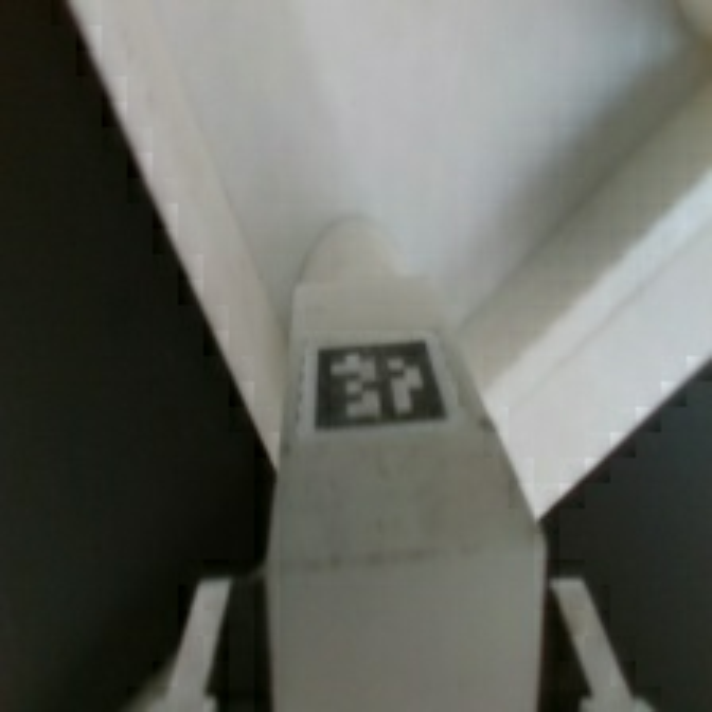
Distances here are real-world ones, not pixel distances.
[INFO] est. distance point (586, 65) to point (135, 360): 13.3 cm
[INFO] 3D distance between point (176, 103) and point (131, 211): 2.7 cm
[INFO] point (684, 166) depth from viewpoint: 12.6 cm
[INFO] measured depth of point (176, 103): 11.9 cm
